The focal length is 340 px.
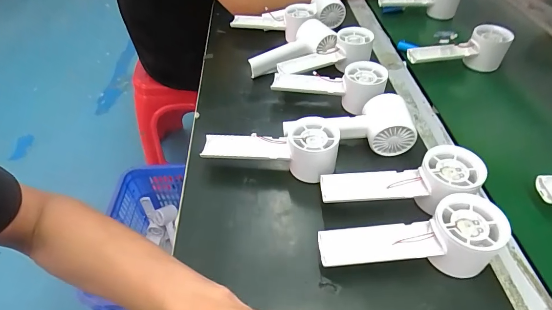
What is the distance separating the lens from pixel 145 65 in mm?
963

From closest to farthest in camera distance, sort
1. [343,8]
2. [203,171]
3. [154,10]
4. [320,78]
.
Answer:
[203,171] → [320,78] → [343,8] → [154,10]

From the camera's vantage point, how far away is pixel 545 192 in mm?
364

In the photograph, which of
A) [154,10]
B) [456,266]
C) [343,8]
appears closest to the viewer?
[456,266]

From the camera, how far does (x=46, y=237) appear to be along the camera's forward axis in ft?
1.035

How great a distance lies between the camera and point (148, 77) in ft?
3.432

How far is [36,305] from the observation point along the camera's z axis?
0.713 meters

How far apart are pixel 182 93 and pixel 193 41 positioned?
1.201ft

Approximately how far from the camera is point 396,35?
0.786 meters

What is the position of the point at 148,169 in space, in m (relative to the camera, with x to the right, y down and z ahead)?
(-0.389, 0.044, 1.040)

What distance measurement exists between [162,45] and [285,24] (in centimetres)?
36.0

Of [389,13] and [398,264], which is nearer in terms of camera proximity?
[398,264]

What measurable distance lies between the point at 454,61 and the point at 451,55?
0.033ft

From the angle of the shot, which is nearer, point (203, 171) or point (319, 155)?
point (319, 155)

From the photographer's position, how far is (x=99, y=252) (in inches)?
11.68

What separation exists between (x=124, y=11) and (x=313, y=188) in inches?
28.37

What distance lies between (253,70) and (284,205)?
0.807ft

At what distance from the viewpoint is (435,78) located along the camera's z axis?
555 millimetres

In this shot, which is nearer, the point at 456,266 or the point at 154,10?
the point at 456,266

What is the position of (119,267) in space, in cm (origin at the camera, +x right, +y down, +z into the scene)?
(-13.1, 9.4, 28.7)

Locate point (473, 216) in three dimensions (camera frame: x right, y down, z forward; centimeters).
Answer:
(17.8, 5.5, 30.9)

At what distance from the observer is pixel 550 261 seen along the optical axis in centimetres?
45.3

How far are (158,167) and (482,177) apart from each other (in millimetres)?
914
